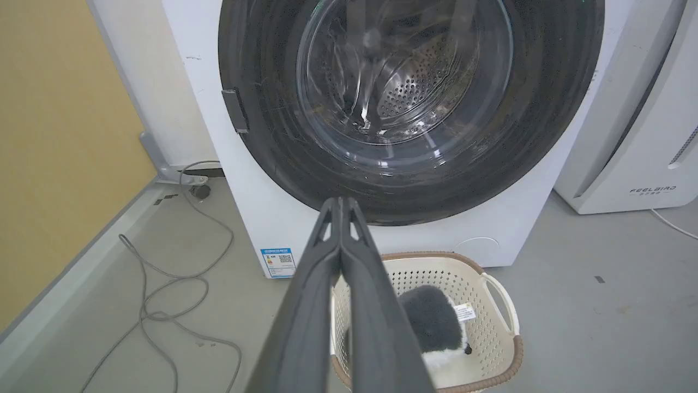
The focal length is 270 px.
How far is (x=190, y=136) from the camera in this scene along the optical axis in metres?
1.004

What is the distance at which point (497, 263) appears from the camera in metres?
0.638

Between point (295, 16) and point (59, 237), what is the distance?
0.841m

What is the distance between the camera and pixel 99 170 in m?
0.782

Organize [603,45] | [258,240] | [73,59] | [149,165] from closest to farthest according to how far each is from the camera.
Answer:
[603,45] < [258,240] < [73,59] < [149,165]

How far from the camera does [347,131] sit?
0.465 meters

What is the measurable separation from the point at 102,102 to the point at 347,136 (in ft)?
2.727

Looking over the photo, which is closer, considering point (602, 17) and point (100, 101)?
point (602, 17)

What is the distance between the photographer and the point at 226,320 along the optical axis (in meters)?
0.622

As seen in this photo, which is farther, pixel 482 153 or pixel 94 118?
pixel 94 118

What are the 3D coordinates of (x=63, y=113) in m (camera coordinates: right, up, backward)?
(-0.756, 0.207, -0.670)

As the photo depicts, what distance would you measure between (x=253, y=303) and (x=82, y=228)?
56.0 cm

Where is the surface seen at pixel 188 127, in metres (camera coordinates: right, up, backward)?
(-0.588, 0.236, -0.981)

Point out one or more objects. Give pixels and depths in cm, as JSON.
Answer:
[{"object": "yellow wall panel", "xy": [54, 137], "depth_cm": 64.9}]

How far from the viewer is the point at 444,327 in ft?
1.471

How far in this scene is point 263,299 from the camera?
0.654 metres

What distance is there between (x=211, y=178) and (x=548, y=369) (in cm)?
122.6

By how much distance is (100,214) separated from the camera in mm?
783
